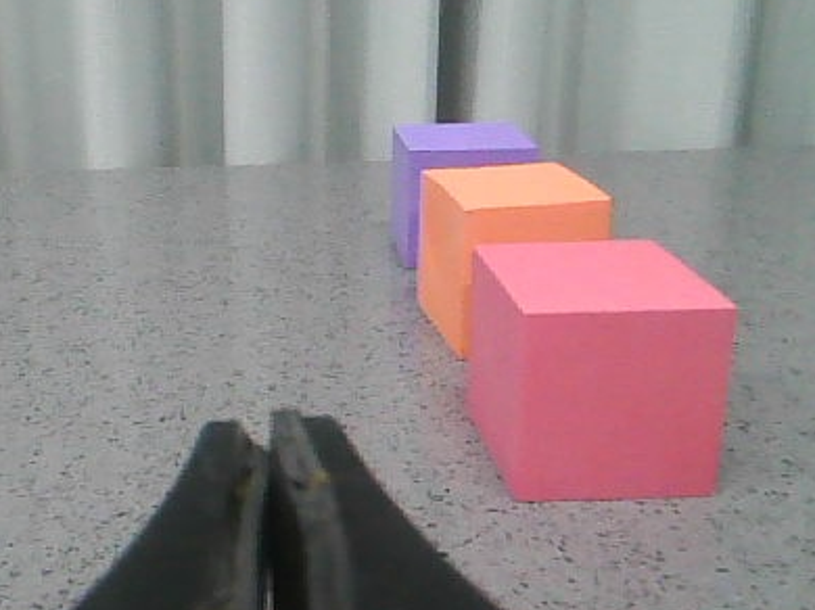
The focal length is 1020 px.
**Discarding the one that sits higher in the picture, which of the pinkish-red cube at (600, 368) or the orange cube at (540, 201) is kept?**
the pinkish-red cube

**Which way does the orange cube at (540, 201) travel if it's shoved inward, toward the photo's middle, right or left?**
left

